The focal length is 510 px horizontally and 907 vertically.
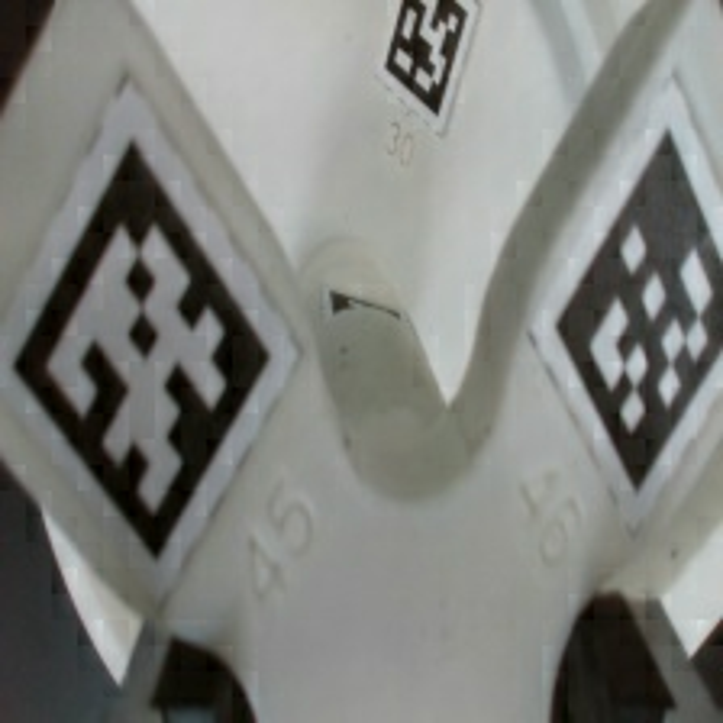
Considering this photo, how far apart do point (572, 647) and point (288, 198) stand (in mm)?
123

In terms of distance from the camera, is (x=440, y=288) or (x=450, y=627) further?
(x=440, y=288)

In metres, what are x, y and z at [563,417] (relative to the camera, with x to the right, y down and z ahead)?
(0.025, 0.005, 0.065)

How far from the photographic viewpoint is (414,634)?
0.071 m

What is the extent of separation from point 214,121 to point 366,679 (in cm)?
12.3

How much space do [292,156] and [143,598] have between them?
4.56 inches

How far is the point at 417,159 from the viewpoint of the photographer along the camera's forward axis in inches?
6.79

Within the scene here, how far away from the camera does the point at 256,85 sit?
16.2 centimetres

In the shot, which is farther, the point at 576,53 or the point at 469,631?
the point at 576,53

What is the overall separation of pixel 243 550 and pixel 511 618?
3.7cm

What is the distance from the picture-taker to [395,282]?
0.179 metres

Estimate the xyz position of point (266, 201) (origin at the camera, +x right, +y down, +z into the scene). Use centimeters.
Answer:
(-3.3, -2.9, 16.9)

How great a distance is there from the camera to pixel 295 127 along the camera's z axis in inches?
6.53

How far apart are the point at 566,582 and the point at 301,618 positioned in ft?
0.120

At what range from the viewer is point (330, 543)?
67 millimetres

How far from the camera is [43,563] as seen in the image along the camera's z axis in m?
0.185

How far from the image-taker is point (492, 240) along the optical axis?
0.179 m

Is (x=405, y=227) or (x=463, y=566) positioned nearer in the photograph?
(x=463, y=566)

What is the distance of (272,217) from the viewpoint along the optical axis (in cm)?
17.0

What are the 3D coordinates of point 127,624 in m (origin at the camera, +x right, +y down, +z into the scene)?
(-0.083, 0.052, 0.177)
